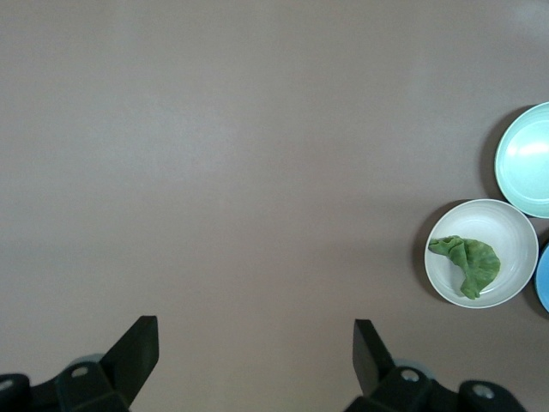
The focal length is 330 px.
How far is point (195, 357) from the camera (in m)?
0.650
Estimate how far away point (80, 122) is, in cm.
59.6
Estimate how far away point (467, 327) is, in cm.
62.6
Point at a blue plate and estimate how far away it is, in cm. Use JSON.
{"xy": [523, 149], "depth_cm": 57.5}
